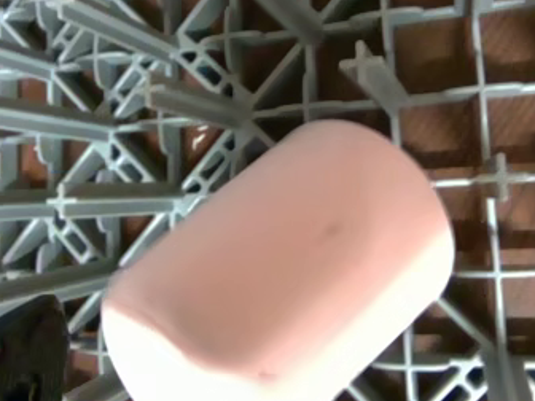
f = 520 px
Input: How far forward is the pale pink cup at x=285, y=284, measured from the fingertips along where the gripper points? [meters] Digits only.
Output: 0.031
